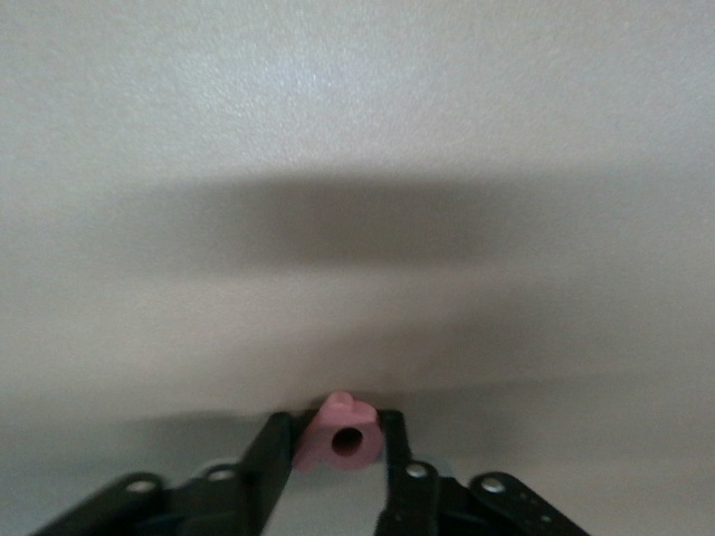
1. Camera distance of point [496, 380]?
5.8 inches.
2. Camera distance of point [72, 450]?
6.0 inches.
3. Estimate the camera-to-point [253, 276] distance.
5.4 inches.
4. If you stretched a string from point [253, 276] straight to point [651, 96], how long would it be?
5.1 inches.
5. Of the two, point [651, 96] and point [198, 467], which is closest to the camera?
Point [651, 96].
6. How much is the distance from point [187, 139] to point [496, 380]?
4.9 inches.
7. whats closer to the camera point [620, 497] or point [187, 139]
Point [187, 139].
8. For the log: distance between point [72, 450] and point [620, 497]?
7.9 inches.
